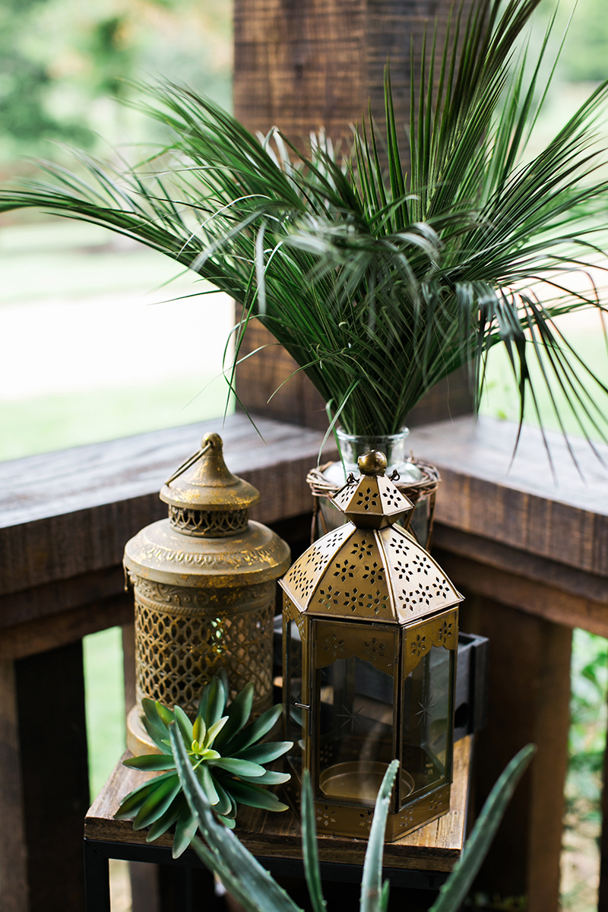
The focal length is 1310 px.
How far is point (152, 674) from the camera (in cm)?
104.7
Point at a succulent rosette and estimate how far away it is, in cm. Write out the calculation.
Location: (210, 761)
Edge pixels: (133, 824), (281, 706)
Size in pixels = sqrt((281 - 133)^2 + (824 - 706)^2) = 189 px
Physical size ≈ 14.1 cm
Distance = focal length * physical size / size in pixels = 1310 * 14.1 / 189 = 97.7 cm
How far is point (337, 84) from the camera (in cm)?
130.8
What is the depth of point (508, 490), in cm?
127.8
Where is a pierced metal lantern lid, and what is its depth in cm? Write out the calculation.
Location: (369, 560)
Edge pixels: (360, 457), (376, 620)
Size in pixels = sqrt((376 - 360)^2 + (620 - 457)^2) = 164 px
Physical size ≈ 12.0 cm
Distance = focal length * physical size / size in pixels = 1310 * 12.0 / 164 = 95.9 cm
